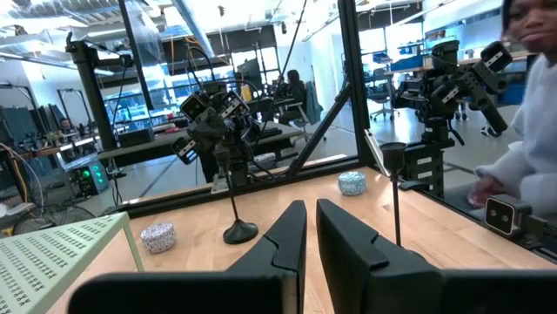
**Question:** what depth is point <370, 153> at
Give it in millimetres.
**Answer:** About 789 mm from the camera.

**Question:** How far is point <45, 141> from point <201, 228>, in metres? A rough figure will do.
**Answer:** 4.59 m or so.

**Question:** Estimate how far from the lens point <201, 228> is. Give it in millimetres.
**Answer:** It's about 601 mm away.

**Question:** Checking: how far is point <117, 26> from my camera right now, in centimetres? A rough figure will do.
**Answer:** Roughly 411 cm from the viewpoint.

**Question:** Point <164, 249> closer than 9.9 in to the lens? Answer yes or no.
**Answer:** no

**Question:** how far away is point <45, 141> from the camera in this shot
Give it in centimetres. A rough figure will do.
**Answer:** 392 cm or so.

